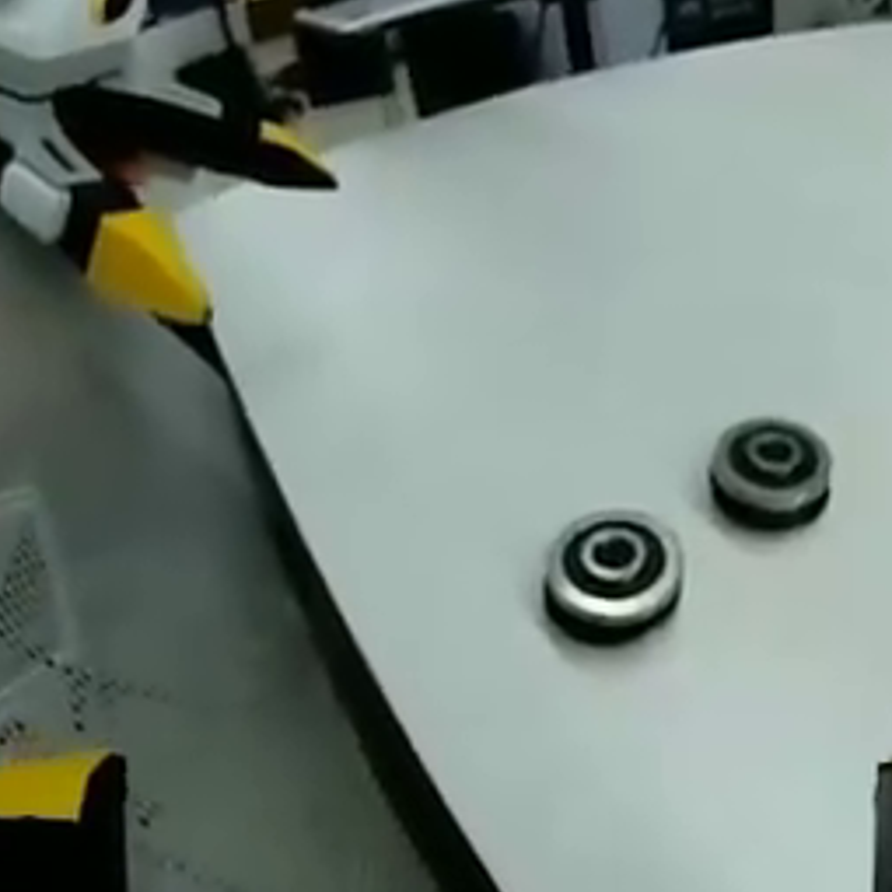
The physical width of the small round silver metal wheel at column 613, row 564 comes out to 4.0 centimetres.
